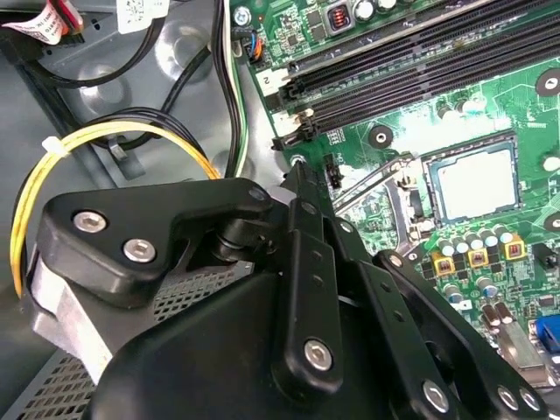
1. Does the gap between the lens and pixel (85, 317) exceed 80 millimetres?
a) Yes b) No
b)
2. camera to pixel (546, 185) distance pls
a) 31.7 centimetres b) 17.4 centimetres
b)
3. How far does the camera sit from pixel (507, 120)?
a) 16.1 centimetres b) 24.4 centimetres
a)
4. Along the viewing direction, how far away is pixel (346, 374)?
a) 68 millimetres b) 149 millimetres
a)
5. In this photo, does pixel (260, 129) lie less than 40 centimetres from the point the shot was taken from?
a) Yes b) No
a)
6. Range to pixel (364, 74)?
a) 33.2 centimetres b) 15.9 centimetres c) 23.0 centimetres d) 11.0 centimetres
b)
